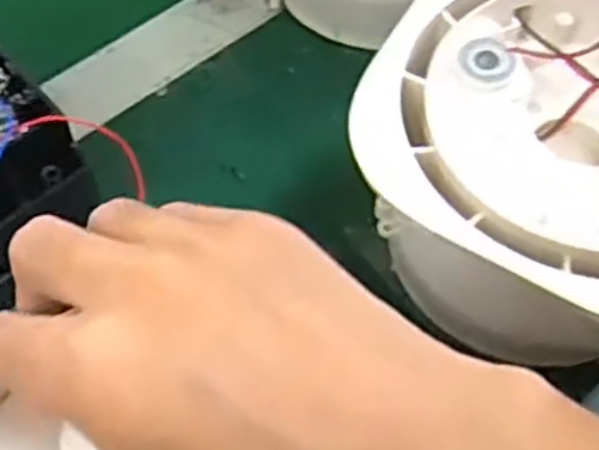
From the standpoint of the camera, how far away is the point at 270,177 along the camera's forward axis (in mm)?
389

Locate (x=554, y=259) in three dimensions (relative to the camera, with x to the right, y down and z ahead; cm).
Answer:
(7.7, 1.0, 27.4)

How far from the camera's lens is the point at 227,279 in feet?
0.652

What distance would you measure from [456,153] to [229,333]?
12.9cm

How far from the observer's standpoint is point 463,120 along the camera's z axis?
0.967 feet

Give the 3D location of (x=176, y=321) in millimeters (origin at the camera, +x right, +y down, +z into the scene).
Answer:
(-28, 21, 191)

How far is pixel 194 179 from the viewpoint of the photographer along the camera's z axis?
0.387 metres

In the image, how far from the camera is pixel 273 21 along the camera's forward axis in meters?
0.437

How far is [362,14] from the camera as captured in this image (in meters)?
0.409

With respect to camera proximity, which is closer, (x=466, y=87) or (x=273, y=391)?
(x=273, y=391)

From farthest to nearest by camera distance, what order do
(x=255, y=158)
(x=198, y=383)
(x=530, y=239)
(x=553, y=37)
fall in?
(x=255, y=158) > (x=553, y=37) > (x=530, y=239) > (x=198, y=383)

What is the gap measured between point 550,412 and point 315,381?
0.058 m

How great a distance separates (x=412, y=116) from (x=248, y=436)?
14.5 centimetres

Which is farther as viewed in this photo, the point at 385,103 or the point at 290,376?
the point at 385,103

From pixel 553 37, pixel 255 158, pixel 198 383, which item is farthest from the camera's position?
pixel 255 158

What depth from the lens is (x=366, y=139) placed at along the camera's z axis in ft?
0.931

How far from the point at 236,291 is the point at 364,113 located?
4.43 inches

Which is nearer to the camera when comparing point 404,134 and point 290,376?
point 290,376

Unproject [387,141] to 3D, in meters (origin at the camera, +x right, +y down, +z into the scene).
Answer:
(0.028, -0.028, 0.285)

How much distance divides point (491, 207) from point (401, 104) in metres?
0.046

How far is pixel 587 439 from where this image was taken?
21.2 cm

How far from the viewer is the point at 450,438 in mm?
187
